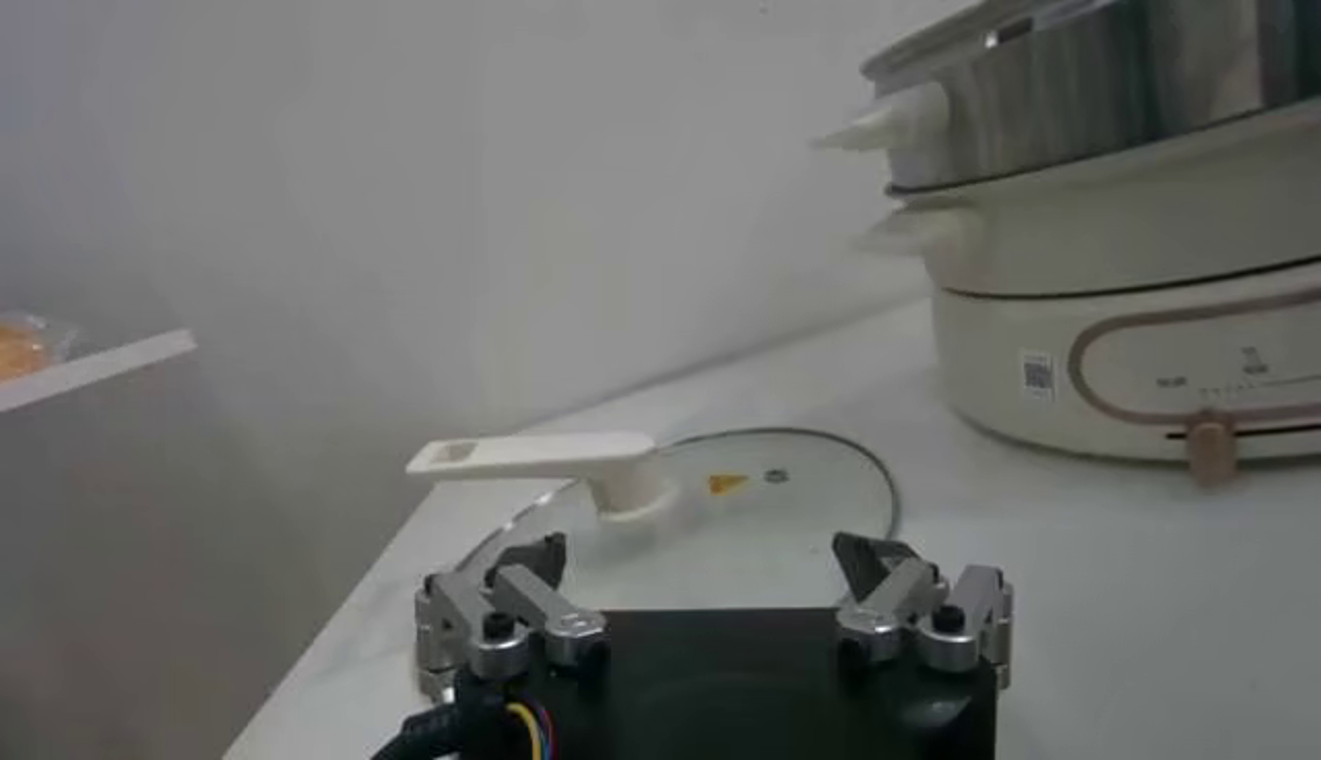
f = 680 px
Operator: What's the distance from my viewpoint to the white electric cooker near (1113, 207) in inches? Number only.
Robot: 10.7
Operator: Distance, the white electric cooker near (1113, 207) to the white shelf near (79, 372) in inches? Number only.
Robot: 24.6
